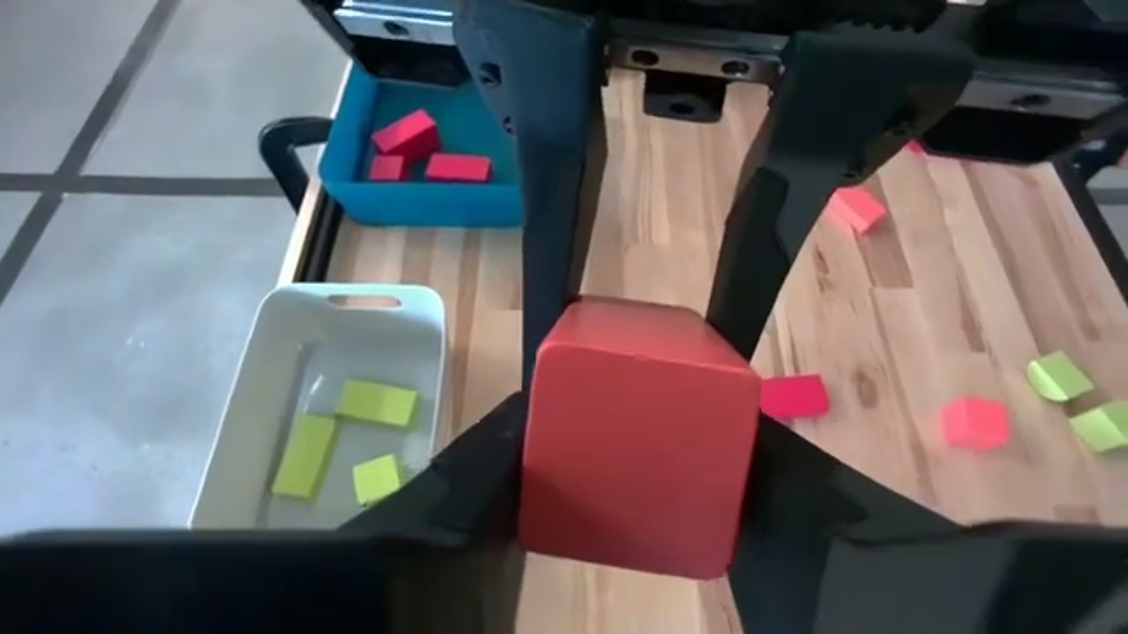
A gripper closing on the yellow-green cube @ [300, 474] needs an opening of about 1.3 in.
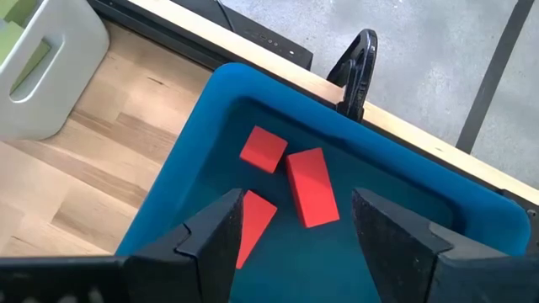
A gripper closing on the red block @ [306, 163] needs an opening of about 1.2 in.
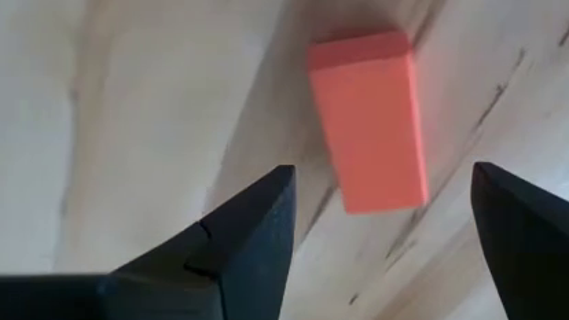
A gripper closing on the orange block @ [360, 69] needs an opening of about 1.1 in.
